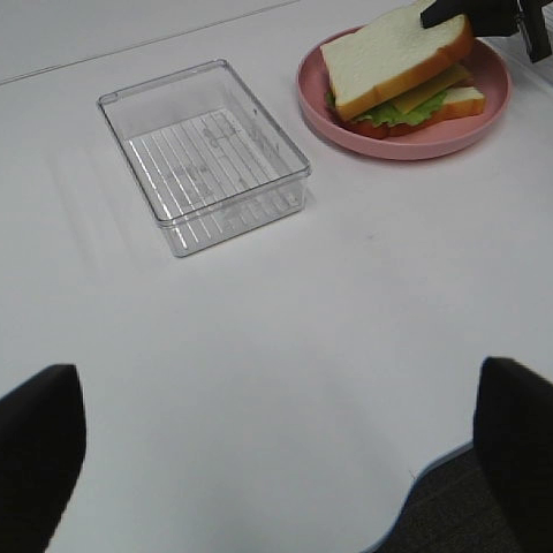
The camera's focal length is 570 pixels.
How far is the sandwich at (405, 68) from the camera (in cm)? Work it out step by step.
True span ≈ 12.6 cm
Opposite edges: (330, 90), (469, 51)
Span in pixels = sqrt((469 - 330)^2 + (90 - 51)^2) = 144 px
Distance from the camera = focal length * true span / span in pixels = 570 * 12.6 / 144 = 49.9 cm
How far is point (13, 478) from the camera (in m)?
0.091
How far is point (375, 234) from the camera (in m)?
0.475
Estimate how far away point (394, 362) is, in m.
0.396
